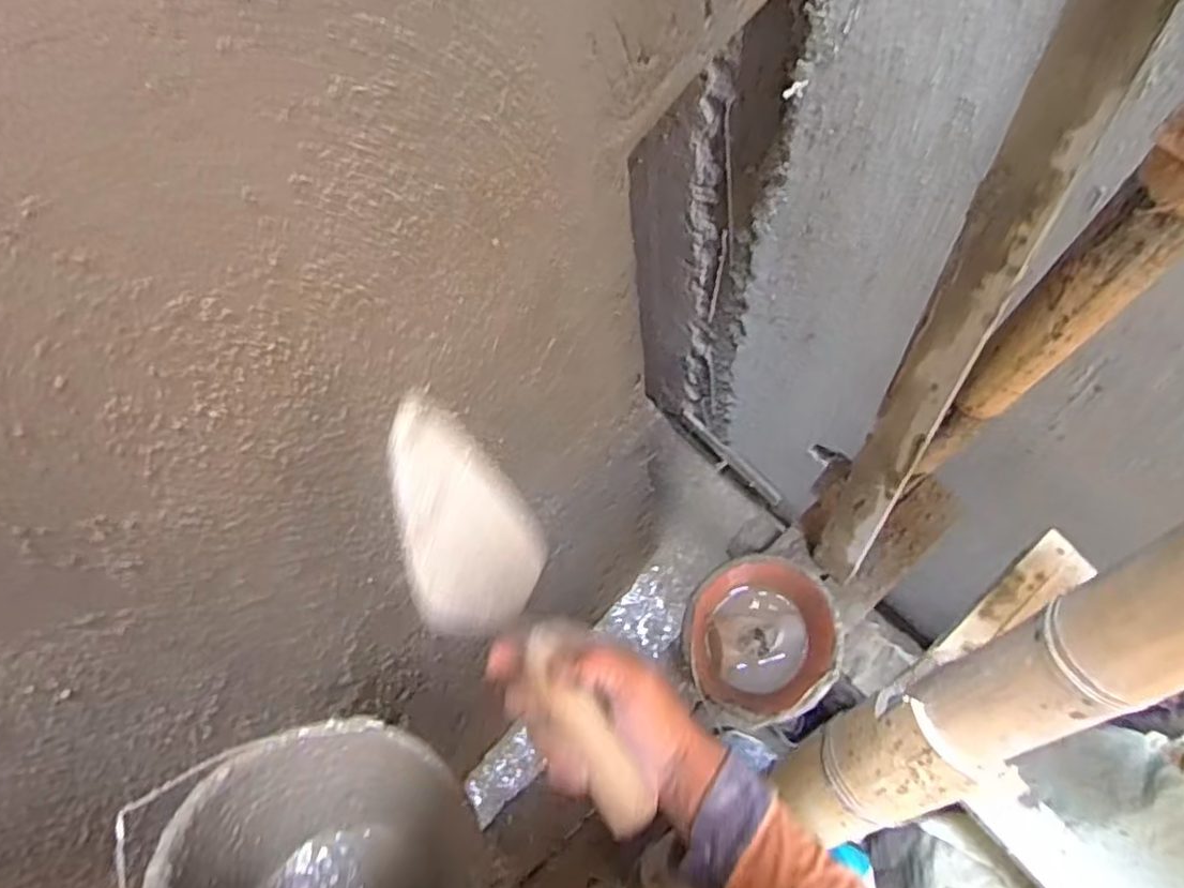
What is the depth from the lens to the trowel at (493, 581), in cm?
48.6
